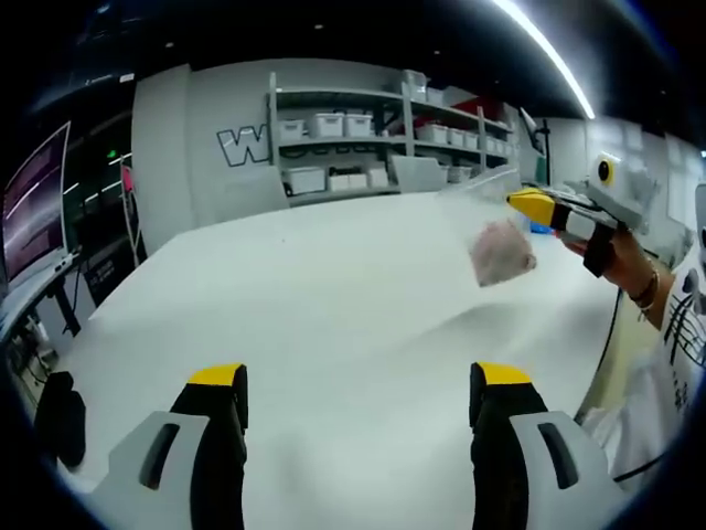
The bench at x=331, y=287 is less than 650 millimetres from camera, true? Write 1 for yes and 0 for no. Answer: 1
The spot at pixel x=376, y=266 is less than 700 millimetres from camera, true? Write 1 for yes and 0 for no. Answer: 1
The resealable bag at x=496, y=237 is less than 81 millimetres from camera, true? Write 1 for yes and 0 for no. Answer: 0
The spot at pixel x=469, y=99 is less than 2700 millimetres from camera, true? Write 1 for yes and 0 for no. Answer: 0
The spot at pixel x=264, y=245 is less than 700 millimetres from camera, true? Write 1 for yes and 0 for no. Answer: 1
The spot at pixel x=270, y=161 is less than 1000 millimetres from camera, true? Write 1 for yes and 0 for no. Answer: 0
